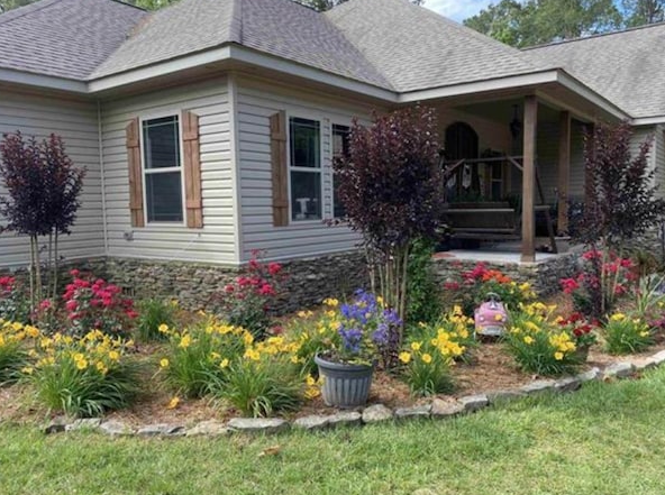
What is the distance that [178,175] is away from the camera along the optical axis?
23.1 feet

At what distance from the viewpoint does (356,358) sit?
11.9 feet

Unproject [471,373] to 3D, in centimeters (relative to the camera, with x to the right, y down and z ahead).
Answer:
(113, 103, 430)

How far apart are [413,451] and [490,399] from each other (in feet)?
3.23

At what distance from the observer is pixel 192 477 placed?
2.75 meters

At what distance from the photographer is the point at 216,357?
12.5 feet

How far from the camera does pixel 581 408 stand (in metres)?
3.61

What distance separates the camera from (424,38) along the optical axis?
390 inches

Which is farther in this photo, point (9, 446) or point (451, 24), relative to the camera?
point (451, 24)

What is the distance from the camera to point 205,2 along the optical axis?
8.42 metres

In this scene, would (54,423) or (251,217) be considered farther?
(251,217)

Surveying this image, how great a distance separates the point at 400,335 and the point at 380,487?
5.69ft

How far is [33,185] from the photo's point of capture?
5351 millimetres

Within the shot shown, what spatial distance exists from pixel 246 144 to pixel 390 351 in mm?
3509

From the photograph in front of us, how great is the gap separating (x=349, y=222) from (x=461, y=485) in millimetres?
2465

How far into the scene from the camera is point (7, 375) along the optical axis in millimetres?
4128

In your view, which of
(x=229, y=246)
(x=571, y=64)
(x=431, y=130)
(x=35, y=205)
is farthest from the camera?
(x=571, y=64)

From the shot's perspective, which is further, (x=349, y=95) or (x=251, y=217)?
(x=349, y=95)

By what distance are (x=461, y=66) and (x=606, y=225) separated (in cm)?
355

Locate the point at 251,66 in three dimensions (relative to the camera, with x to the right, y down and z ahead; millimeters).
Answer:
(-955, -2119, 6218)

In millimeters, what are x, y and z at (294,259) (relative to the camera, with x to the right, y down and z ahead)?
(-520, 172, 7290)

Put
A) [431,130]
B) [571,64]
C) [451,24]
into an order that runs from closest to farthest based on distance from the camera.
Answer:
[431,130] < [451,24] < [571,64]

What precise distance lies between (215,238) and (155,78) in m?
2.09
